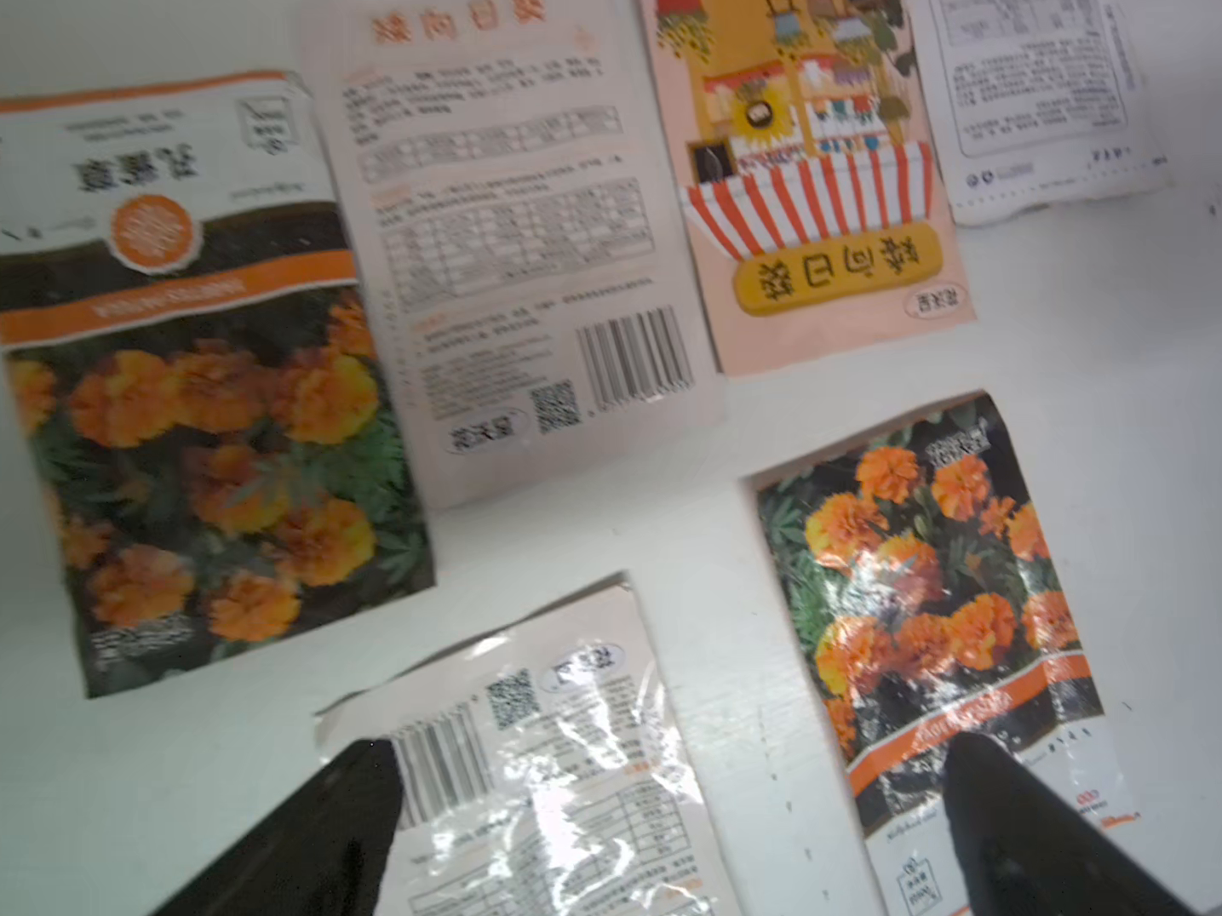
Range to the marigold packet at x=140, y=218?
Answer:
18.7 cm, roughly.
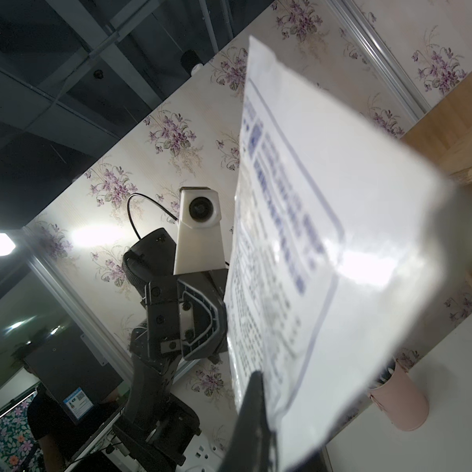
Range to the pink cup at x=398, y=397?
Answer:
54.9 cm, roughly.
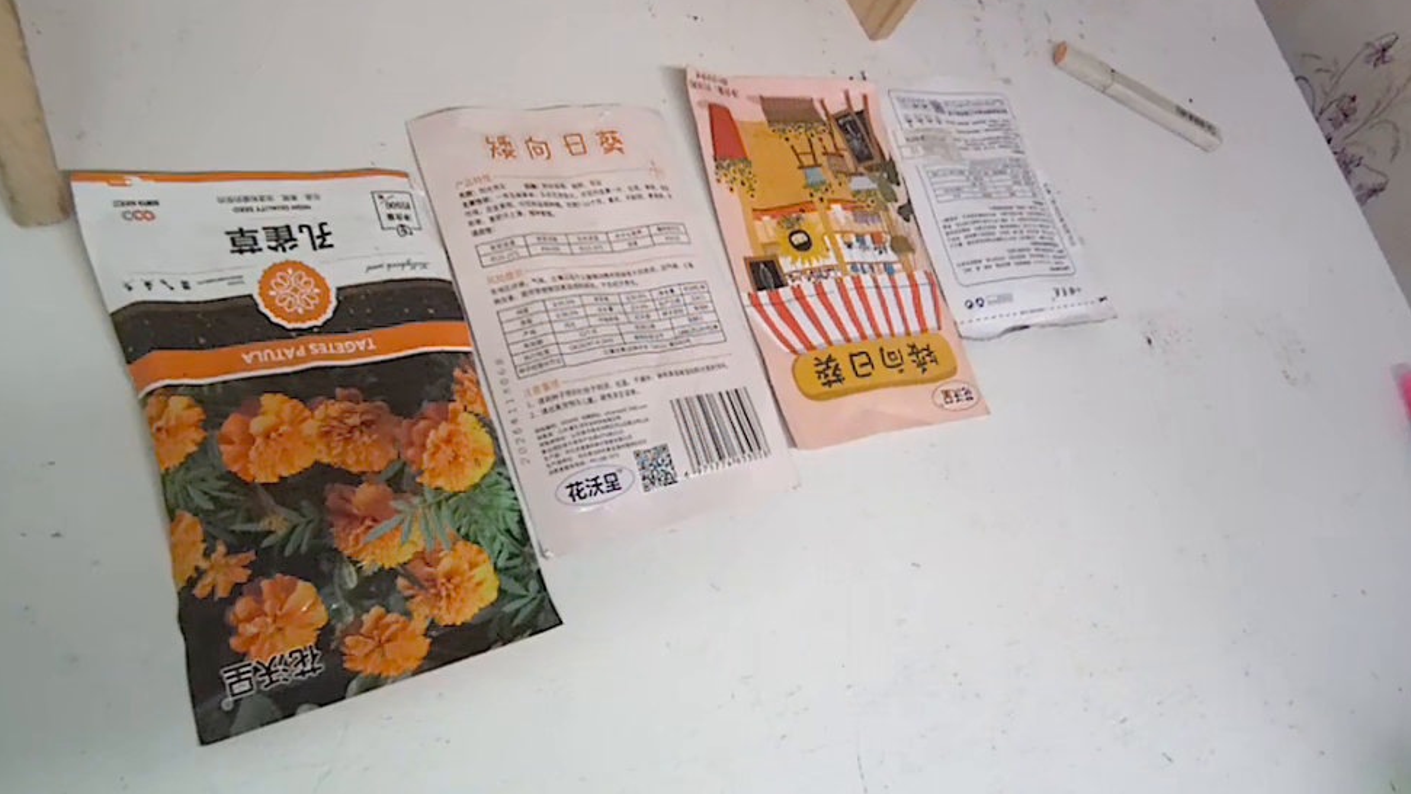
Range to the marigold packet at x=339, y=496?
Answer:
31.9 cm, roughly.
